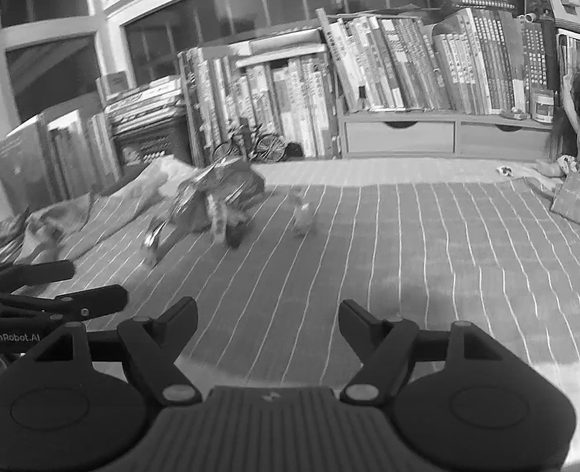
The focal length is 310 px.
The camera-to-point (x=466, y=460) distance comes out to 1.4 inches.
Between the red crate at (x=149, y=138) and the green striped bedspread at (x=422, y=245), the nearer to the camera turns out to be the green striped bedspread.
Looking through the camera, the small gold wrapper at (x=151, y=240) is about 14.9 inches away.
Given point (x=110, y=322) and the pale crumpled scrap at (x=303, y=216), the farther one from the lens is the pale crumpled scrap at (x=303, y=216).
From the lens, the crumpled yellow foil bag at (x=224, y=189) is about 16.6 inches away.
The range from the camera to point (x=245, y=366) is 9.5 inches.
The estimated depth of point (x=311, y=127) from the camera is 26.6 inches.
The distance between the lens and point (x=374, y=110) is 24.5 inches.
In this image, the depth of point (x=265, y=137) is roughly 27.3 inches.
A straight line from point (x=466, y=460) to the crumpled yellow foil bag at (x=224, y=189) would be 16.4 inches long.
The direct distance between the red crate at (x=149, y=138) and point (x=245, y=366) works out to 26.2 inches.
